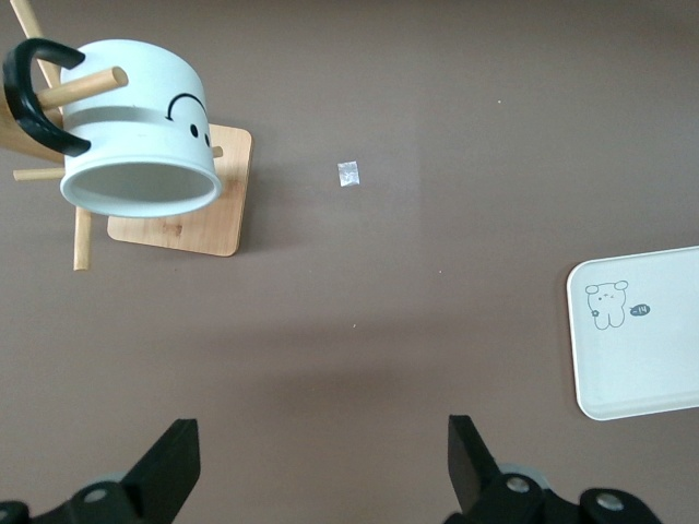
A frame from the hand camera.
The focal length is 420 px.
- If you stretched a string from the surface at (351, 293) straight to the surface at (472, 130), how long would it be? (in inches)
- 10.4 in
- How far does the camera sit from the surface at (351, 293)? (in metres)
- 0.553 m
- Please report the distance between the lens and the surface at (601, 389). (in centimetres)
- 57.2 cm
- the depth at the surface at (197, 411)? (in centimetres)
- 55.3 cm
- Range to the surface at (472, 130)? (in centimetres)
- 54.8 cm
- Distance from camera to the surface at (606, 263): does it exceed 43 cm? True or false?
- True
